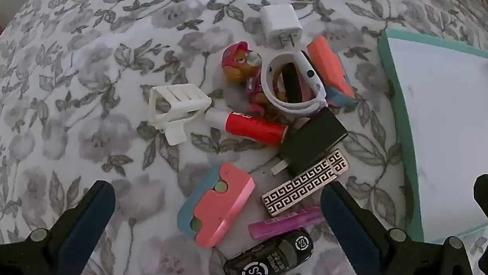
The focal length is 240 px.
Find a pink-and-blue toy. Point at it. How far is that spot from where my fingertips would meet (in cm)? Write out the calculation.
Where the fingertips would meet: at (216, 177), depth ≈ 13.1 cm
Pink-and-blue toy: at (217, 207), depth ≈ 17.9 cm
Ahead = object depth − fingertip depth = 17.9 − 13.1 = 4.8 cm
Right of the fingertips ≈ 0.1 cm
Down from the fingertips ≈ 3.8 cm
Straight-line distance = √(ahead² + right² + down²) = √(4.8² + 0.1² + 3.8²) = 6.1 cm
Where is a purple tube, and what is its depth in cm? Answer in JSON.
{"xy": [285, 223], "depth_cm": 16.3}
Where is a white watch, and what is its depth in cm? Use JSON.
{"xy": [291, 82], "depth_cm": 20.3}
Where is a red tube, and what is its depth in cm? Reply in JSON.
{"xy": [252, 126], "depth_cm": 20.5}
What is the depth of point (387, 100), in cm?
21.4
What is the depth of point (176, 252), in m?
0.184
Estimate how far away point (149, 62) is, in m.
0.284
